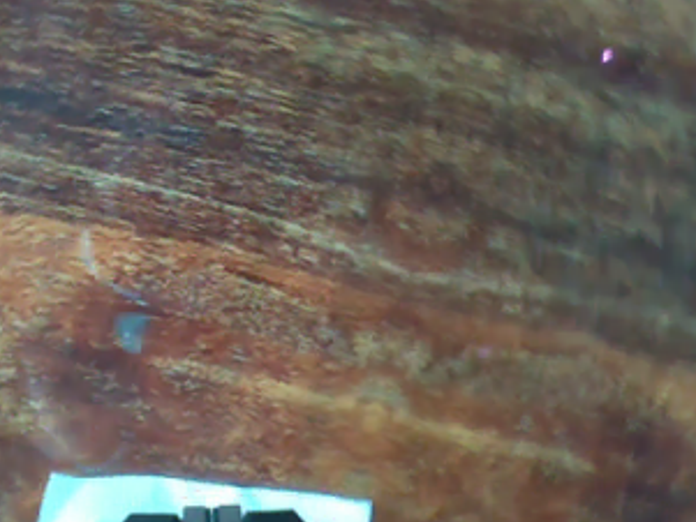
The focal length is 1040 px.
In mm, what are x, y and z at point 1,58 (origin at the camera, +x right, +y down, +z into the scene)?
(-134, -79, 393)

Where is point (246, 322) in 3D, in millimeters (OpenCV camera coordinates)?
(-41, 25, 423)

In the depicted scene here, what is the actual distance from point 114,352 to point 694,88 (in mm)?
256

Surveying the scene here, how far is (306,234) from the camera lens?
42.2 centimetres

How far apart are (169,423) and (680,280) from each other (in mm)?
218

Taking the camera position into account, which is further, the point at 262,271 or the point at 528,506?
the point at 528,506

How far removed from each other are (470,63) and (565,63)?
0.038 metres

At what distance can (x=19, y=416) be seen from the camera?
1.359 feet

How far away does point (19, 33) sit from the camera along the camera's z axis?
1.289 feet

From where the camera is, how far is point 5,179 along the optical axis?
40.0cm

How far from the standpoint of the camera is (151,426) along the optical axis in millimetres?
423

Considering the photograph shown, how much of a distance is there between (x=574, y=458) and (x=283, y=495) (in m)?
0.123

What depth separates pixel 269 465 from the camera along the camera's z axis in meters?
0.433

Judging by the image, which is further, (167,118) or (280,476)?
(280,476)

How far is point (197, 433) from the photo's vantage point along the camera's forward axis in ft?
1.400

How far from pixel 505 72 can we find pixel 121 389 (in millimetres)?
200

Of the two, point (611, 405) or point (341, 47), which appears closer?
point (341, 47)

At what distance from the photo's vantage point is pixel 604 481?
45.5cm

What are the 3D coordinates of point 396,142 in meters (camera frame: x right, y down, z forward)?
(0.019, -0.048, 0.421)

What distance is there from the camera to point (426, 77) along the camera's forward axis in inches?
16.51

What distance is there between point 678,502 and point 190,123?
25.9 centimetres
